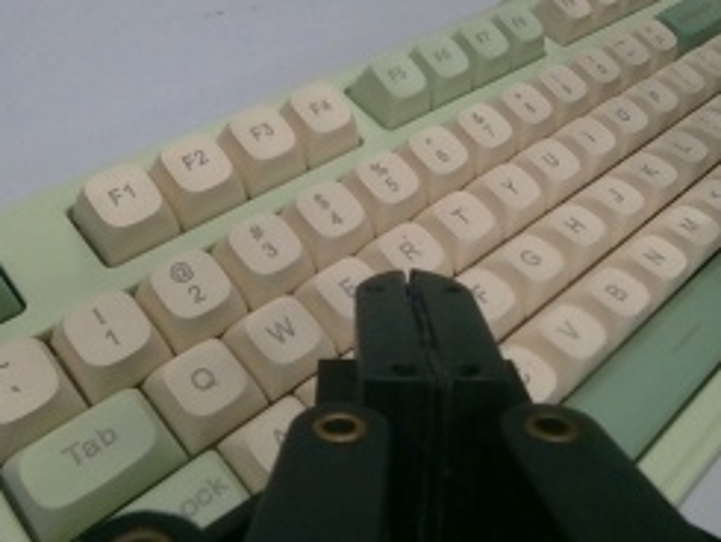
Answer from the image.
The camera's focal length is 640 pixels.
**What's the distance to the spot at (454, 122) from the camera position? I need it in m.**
0.180 meters

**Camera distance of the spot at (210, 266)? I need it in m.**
0.135 meters

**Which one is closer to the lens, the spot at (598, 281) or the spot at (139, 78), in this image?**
the spot at (598, 281)

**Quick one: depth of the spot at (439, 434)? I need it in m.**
0.075 meters

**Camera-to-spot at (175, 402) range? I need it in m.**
0.118 meters

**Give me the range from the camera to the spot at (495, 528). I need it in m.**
0.073 meters

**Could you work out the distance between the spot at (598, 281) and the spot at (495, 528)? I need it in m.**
0.097 meters

